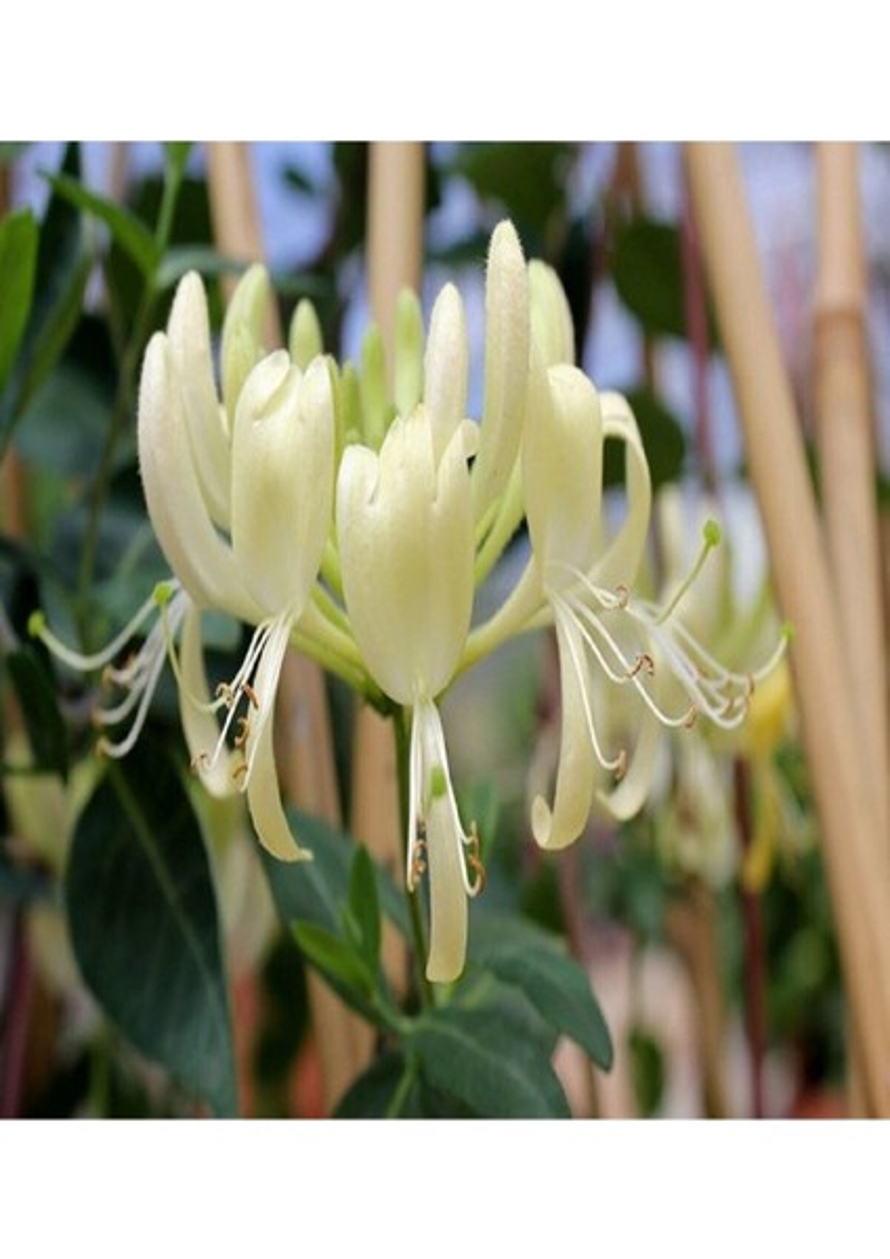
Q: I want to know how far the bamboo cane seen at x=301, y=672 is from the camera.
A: It's 264 mm away.
